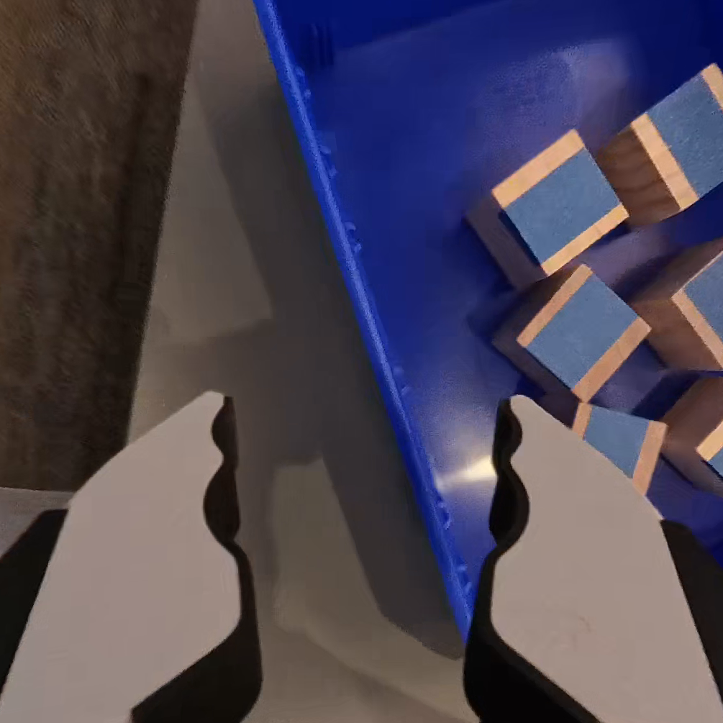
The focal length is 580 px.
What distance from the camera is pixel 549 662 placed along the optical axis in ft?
0.21

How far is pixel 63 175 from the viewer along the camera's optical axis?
96.3cm

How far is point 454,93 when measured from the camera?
26.4cm

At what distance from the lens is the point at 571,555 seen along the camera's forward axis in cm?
8.1

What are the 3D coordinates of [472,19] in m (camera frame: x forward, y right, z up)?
(0.265, 0.047, 0.140)

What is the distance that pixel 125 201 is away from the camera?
968mm

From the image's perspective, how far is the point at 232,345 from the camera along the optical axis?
0.26 m

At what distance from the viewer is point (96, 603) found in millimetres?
72

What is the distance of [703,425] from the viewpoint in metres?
0.24

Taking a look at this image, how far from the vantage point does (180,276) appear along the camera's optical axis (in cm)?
25.6
